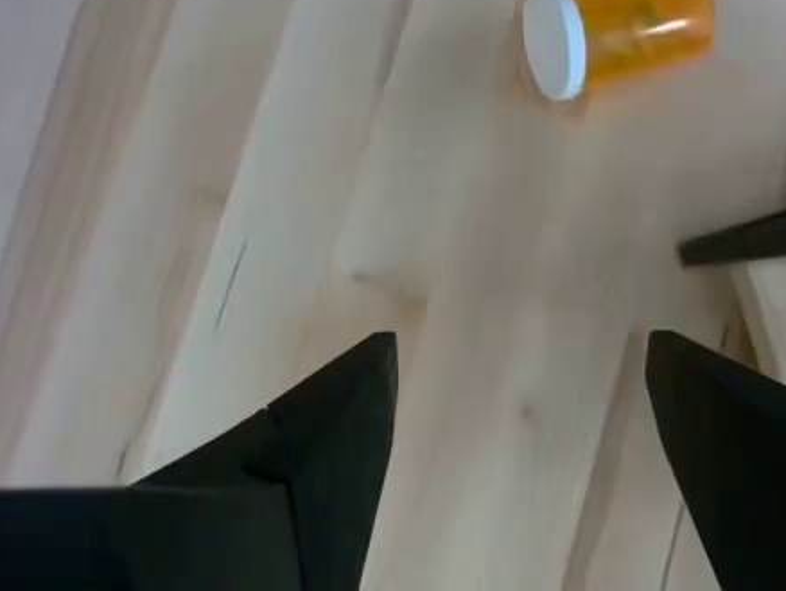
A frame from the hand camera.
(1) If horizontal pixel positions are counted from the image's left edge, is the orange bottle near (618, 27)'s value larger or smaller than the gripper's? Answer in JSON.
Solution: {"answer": "larger"}
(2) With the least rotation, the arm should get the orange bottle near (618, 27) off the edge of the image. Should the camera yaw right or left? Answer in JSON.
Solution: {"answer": "left"}
